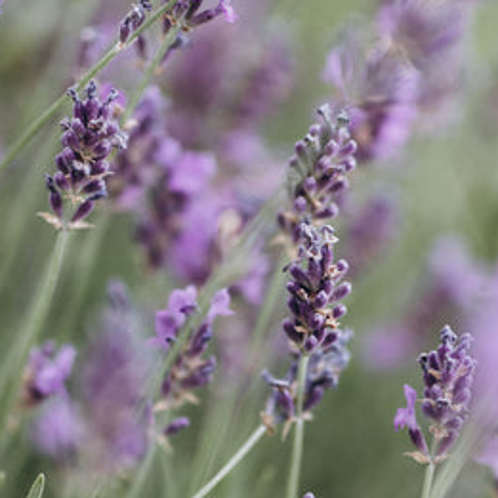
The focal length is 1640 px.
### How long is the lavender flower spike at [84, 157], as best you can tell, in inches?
1.1

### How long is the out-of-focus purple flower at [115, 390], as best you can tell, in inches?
1.6

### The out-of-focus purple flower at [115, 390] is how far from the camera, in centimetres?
36.2

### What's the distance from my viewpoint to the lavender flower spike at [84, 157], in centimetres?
32.3

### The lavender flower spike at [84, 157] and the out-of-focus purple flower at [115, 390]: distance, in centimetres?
6.6

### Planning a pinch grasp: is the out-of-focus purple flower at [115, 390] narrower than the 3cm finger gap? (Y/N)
Y

